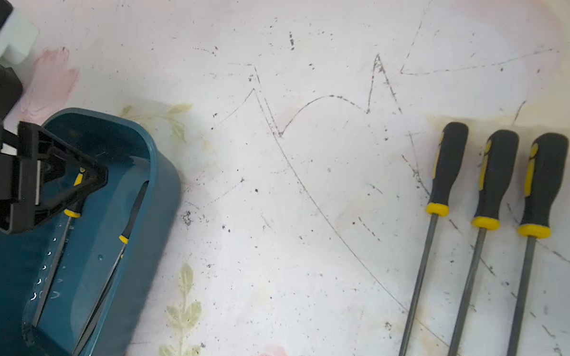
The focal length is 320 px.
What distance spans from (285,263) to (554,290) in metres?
0.163

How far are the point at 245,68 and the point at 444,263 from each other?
23.1 cm

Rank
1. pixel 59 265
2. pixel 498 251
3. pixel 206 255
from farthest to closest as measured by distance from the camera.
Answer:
1. pixel 59 265
2. pixel 206 255
3. pixel 498 251

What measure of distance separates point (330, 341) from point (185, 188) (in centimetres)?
17.6

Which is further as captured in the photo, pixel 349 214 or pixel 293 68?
pixel 293 68

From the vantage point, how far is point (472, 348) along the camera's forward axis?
229mm

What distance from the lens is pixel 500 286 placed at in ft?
0.776

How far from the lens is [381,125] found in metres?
0.283

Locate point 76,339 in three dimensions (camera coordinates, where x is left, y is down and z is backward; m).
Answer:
(0.207, 0.151, -0.275)

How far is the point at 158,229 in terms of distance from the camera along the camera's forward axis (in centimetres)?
26.4

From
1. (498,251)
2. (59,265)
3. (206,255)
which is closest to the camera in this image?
(498,251)

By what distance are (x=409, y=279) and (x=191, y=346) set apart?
0.178 meters

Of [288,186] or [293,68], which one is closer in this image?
[288,186]

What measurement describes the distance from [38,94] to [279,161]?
1.196ft

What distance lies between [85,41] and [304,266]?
1.306 feet

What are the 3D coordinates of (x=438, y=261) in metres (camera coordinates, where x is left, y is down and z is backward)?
(-0.101, 0.055, -0.247)

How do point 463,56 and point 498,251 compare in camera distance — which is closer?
point 498,251

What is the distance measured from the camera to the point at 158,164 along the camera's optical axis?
243 millimetres

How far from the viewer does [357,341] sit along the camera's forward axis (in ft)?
0.785

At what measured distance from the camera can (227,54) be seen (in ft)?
1.107

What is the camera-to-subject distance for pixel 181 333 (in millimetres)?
262

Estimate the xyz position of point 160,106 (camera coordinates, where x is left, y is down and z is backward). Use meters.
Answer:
(0.139, -0.074, -0.338)

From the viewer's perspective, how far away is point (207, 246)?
28.1 centimetres
